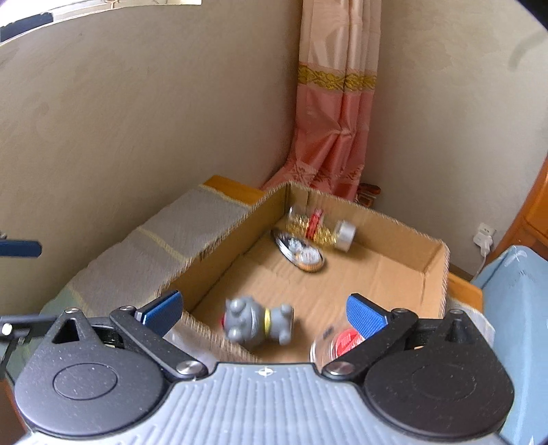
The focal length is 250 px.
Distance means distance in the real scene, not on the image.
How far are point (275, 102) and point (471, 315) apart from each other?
69.9 centimetres

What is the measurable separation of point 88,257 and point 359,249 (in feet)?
1.51

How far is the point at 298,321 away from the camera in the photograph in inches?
10.49

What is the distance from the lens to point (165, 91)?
37.6cm

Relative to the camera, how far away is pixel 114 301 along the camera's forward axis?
285 mm

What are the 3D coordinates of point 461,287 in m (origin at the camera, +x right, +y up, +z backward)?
(0.313, -0.084, -0.312)

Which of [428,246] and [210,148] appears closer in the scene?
[428,246]

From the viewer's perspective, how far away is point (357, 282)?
30.8 centimetres

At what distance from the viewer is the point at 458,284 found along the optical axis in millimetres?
316

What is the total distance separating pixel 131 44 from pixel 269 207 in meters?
0.34

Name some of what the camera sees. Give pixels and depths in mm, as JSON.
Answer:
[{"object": "red label", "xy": [342, 342], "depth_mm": 207}, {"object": "open cardboard box", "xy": [219, 250], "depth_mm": 278}]

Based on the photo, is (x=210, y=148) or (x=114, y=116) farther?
(x=210, y=148)

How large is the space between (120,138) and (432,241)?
492 millimetres

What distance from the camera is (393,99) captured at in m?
0.76

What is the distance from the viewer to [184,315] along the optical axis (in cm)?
20.2

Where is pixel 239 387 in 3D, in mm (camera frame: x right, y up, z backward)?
(-6, -34, -50)

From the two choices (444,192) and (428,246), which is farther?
(444,192)

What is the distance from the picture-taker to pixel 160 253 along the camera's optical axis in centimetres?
34.6
